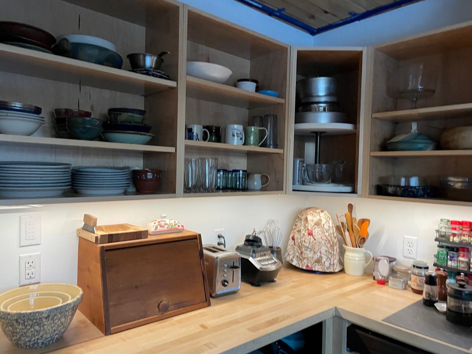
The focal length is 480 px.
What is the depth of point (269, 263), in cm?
225.5
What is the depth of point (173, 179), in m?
1.966
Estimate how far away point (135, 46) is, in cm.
210.9
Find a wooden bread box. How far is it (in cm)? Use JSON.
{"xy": [141, 280], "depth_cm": 185.2}
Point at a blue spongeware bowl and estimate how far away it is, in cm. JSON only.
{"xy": [96, 54], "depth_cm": 177.8}
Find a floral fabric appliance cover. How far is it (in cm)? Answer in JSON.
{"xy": [314, 242], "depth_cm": 251.3}
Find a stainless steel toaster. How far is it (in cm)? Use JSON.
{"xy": [222, 270], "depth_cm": 208.4}
